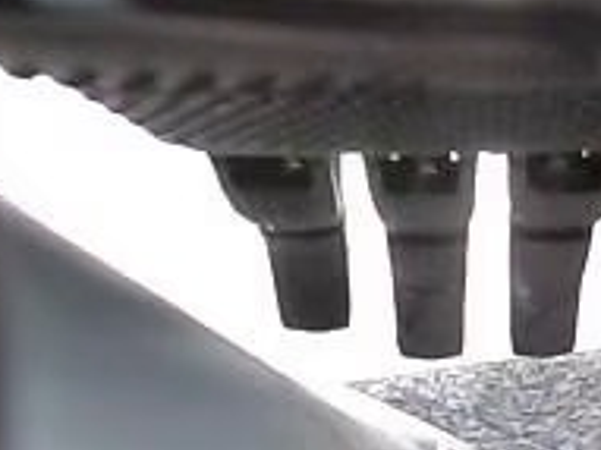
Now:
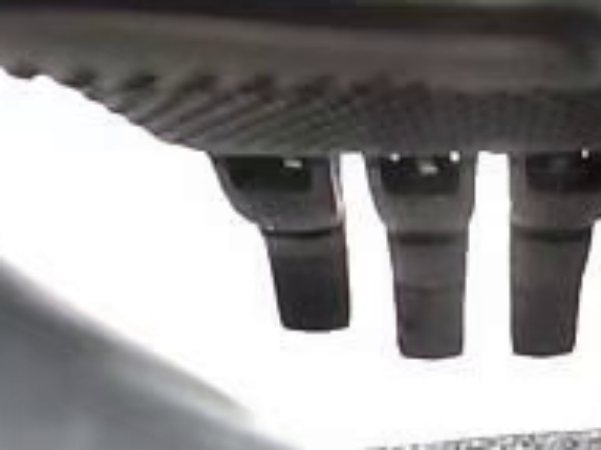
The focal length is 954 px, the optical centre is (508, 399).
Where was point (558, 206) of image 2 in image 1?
on the gripper
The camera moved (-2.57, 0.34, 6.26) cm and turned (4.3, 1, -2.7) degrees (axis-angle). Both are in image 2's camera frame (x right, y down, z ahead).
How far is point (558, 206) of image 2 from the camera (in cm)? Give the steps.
In image 1: it moves with the camera, so can't triangulate
Estimated depth ≈ 14.1 cm
